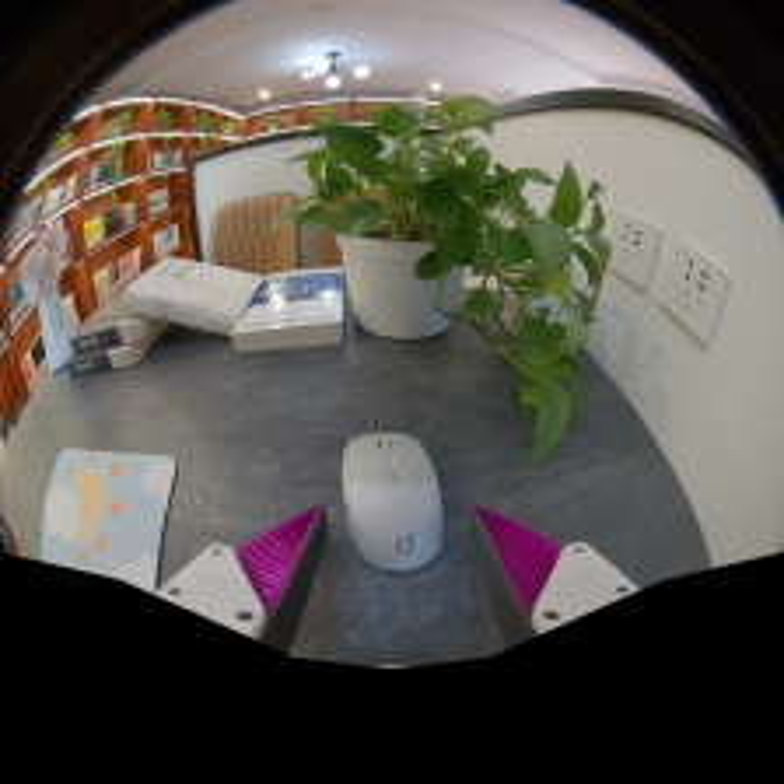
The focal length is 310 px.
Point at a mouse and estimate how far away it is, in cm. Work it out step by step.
Location: (390, 484)
Endpoints: (344, 502), (439, 502)
Span in the image = 439 - 344 = 95 px
True span ≈ 5.7 cm
Depth = focal length * true span / span in the image = 310 * 5.7 / 95 = 18.6 cm
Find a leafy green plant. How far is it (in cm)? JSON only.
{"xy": [561, 274], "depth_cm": 17.8}
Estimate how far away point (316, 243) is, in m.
0.86
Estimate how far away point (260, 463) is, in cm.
23.1
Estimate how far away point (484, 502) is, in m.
0.21
